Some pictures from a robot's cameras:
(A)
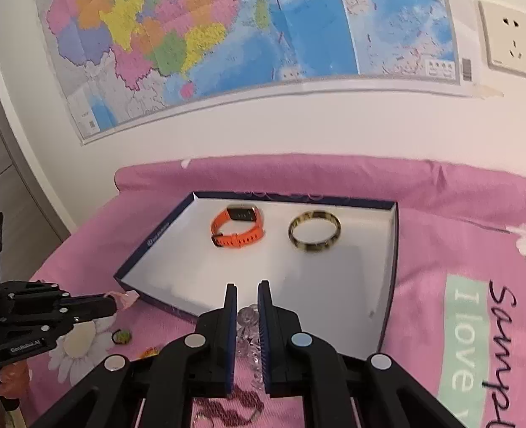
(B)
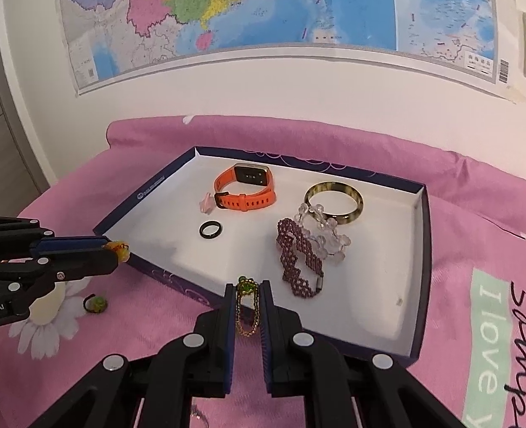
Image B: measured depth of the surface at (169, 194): 30.6 centimetres
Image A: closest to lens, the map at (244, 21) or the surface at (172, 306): The surface at (172, 306)
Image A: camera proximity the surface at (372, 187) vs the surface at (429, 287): The surface at (429, 287)
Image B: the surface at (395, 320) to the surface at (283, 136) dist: 28.0 centimetres
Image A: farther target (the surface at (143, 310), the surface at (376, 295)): The surface at (143, 310)
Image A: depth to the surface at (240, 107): 37.9 centimetres
